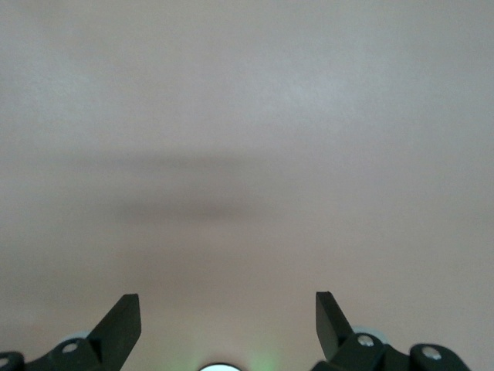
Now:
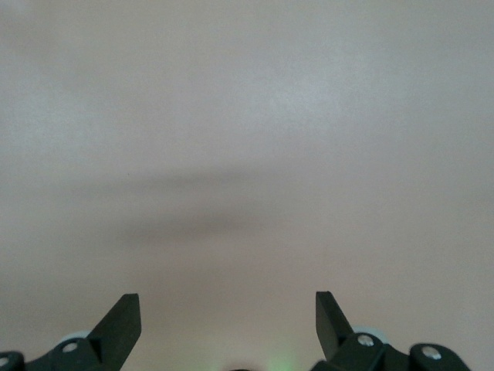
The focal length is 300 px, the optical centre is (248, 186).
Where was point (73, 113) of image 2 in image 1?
[76, 83]
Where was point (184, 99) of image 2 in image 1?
[194, 81]
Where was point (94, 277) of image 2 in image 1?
[83, 255]
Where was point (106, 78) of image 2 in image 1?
[113, 50]
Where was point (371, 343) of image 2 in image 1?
on the gripper
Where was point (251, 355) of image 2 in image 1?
[235, 350]
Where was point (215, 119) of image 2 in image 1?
[224, 106]
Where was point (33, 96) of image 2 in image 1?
[34, 60]
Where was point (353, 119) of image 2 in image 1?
[366, 122]
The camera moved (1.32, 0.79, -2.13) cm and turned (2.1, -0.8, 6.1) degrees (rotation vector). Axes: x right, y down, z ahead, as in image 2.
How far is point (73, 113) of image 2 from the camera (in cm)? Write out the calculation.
In image 1: (76, 83)
Lens distortion: small
With the camera's turn undone = (76, 83) rotated by (-2.1, 0.8, -6.1) degrees = (74, 114)
Disparity in x = 74 − 73 = 1 px, too small to triangulate
Depth by eye ≈ 60.7 cm
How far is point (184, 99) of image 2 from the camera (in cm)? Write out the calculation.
In image 1: (194, 81)
Lens distortion: small
With the camera's turn undone = (194, 81) rotated by (-2.1, 0.8, -6.1) degrees = (189, 99)
Disparity in x = 189 − 184 = 5 px, too small to triangulate
Depth by eye ≈ 59.9 cm
